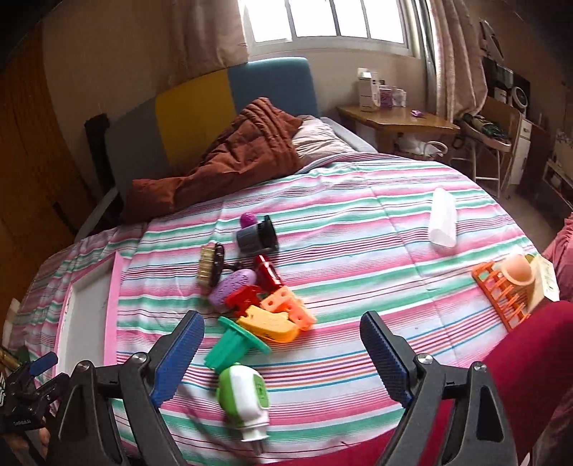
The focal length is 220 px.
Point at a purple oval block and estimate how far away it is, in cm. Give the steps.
Position in the image: (243, 277)
Edges: (213, 306), (250, 269)
Span in the image = sqrt((250 - 213)^2 + (306 - 269)^2) = 52 px
Physical span: about 7.2 cm
Distance = focal length * physical span / span in the image = 220 * 7.2 / 52 = 30.5 cm
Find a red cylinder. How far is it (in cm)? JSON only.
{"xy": [269, 280], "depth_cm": 29.1}
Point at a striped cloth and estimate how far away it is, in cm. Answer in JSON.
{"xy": [351, 219], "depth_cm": 38.0}
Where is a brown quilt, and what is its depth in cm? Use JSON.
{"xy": [255, 151], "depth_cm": 51.8}
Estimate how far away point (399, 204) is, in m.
0.390
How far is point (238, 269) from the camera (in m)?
0.321
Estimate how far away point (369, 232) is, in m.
0.350
